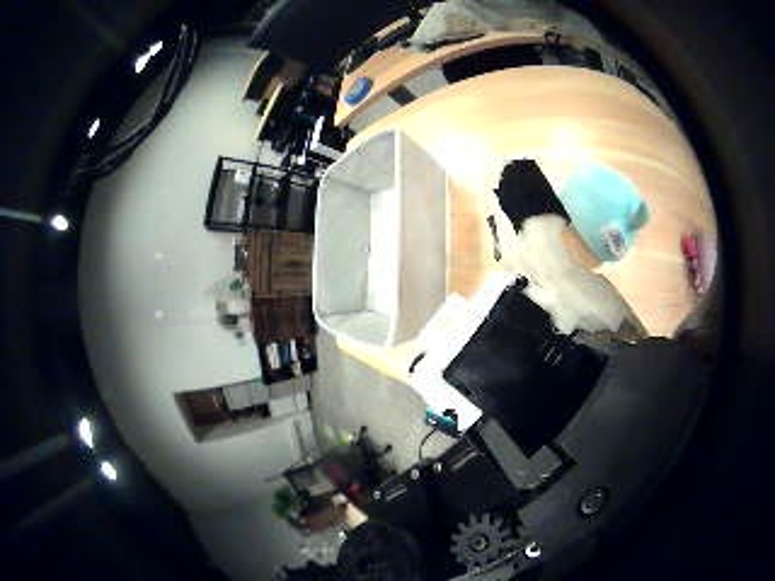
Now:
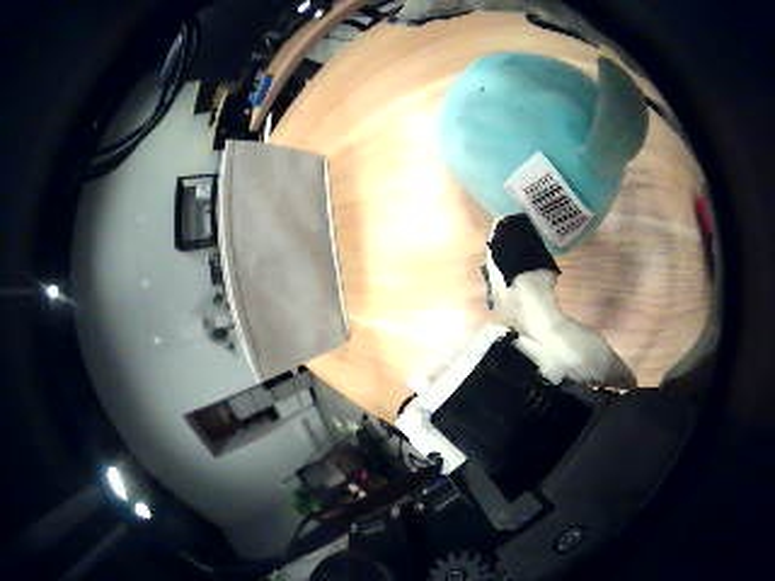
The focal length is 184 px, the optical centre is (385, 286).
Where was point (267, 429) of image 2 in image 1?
[257, 425]
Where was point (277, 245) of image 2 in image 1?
[424, 229]
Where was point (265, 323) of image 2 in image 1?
[409, 291]
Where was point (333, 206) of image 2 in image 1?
[450, 212]
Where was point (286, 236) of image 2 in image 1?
[429, 224]
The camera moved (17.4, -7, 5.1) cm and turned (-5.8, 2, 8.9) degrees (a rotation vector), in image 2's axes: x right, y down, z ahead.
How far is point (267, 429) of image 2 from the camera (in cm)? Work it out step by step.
In image 1: (257, 425)
Lens distortion: too large to triangulate
Depth ~ 234.5 cm
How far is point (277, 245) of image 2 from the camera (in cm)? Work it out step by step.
In image 1: (424, 229)
Lens distortion: too large to triangulate
Depth ~ 21.4 cm
